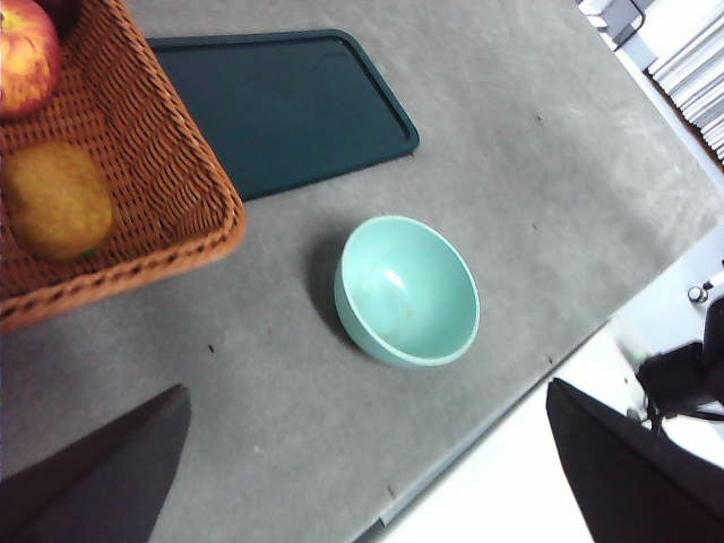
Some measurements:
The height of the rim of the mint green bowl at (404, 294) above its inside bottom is 5.0 cm.
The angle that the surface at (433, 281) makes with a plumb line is 34 degrees.
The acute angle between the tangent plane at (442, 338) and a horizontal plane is 63 degrees.
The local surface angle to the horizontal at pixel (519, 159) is 0 degrees.
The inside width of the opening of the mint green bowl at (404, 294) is 11.1 cm.
